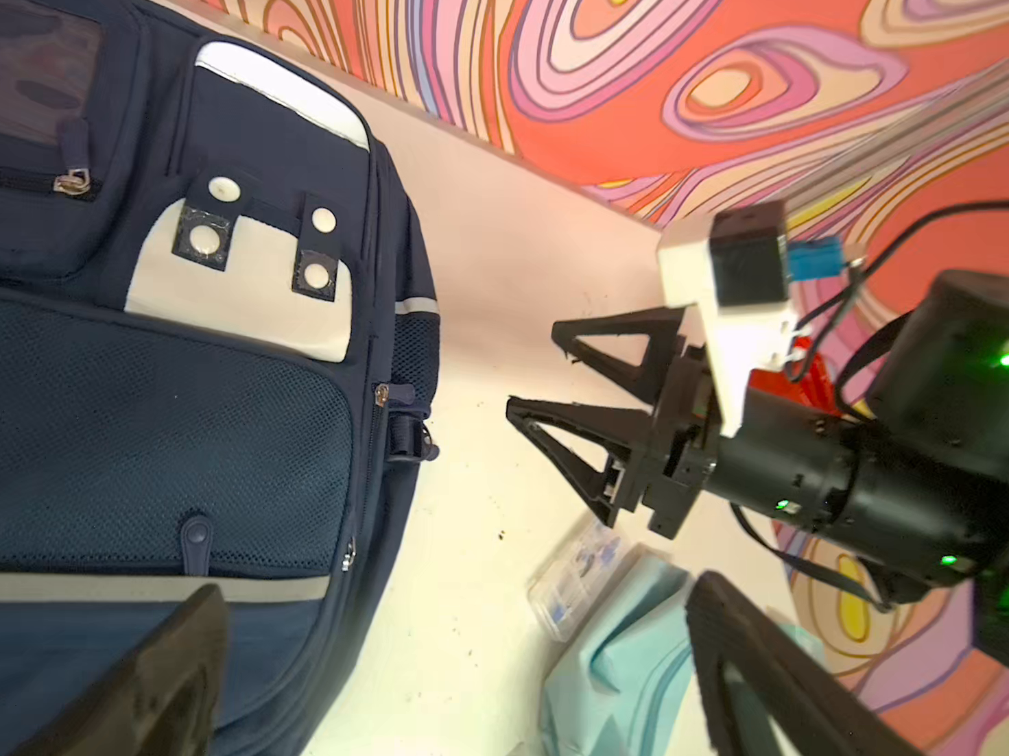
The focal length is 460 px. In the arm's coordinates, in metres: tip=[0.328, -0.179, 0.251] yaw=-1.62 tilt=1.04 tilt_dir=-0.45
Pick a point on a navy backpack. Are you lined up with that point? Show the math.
Navy backpack: at (111, 310)
Spot straight below the gripper: (258, 599)
Error right in the picture ≈ -0.084 m
Error up in the picture ≈ 0.109 m
Picture right, in the arm's axes = (cos(yaw), sin(yaw)) = (cos(-1.62), sin(-1.62)) = (-0.049, -0.999)
Picture up, in the arm's axes = (-sin(yaw), cos(yaw)) = (0.999, -0.049)
Move = error right × picture right + error up × picture up = -0.084 × (-0.049, -0.999) + 0.109 × (0.999, -0.049) = (0.113, 0.079) m
Target = tip + move = (0.328, -0.179) + (0.113, 0.079) = (0.441, -0.100) m
Distance to move = √(0.113² + 0.079²) = 0.138 m
Lined up (within 0.02 m)? 0.138 ≥ 0.02, so no
